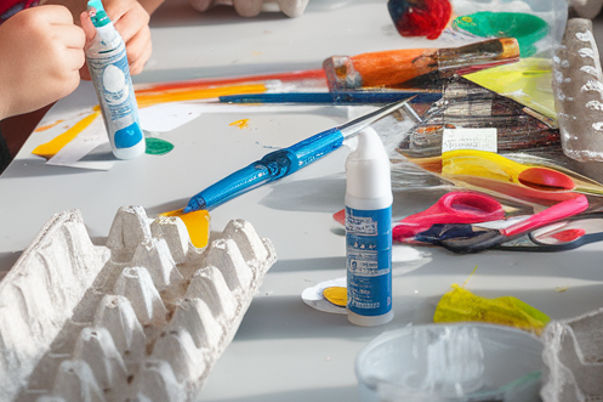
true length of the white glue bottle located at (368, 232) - 4.7 inches
